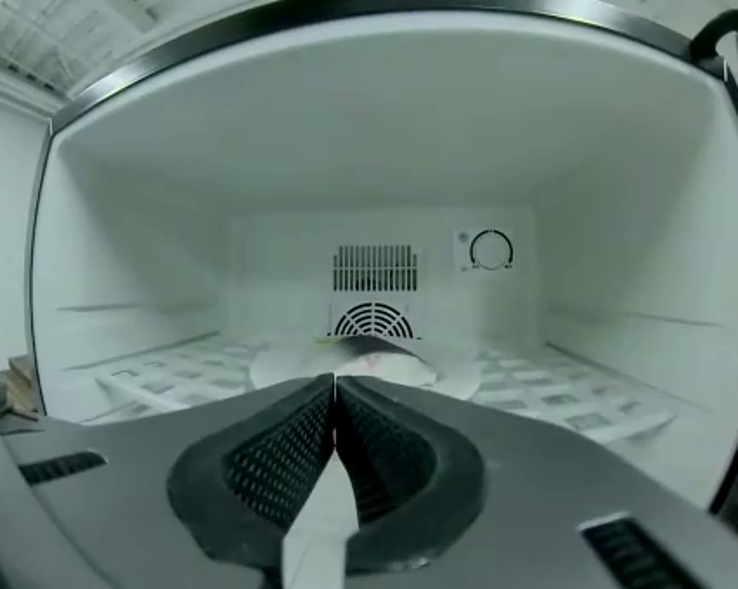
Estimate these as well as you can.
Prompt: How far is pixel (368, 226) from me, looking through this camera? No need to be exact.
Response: 12 in

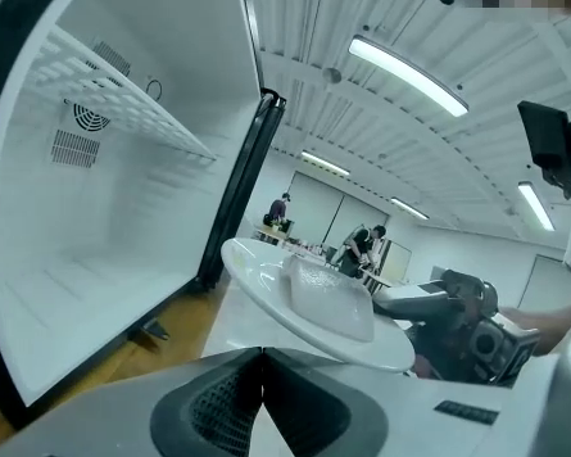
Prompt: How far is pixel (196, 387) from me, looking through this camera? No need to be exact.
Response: 2 in

